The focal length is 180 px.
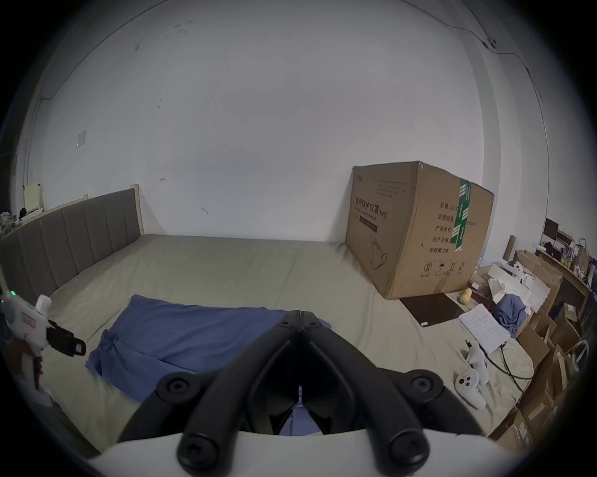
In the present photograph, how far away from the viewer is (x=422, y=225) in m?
0.48

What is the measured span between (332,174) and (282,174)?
30.0 cm

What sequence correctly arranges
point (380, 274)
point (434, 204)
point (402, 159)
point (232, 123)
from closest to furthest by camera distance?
point (434, 204) → point (380, 274) → point (232, 123) → point (402, 159)

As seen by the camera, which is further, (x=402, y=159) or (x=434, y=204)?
(x=402, y=159)

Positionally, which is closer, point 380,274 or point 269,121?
point 380,274

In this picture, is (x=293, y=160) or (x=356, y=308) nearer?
(x=356, y=308)

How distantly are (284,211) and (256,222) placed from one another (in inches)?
7.20

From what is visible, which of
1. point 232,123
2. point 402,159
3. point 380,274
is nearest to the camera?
point 380,274

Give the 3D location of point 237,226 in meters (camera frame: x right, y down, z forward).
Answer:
(-0.384, -0.079, 1.082)

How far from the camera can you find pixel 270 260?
0.82 meters

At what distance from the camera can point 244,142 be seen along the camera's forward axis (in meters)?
0.91

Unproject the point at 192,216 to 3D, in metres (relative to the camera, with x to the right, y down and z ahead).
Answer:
(-0.702, -0.150, 1.036)

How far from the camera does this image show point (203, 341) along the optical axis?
0.35m

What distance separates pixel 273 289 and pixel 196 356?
1.140 feet

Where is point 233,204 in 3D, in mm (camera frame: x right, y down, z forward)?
(-397, -211, 1036)

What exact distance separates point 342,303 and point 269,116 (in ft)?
3.38

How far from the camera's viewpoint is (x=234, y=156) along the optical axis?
937 millimetres

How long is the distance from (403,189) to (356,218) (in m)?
0.45

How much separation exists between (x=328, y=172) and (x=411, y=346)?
0.96 metres

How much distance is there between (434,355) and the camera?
317 millimetres

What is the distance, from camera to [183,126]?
0.83 m

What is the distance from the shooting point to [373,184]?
0.74 m

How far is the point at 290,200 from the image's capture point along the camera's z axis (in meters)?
1.05
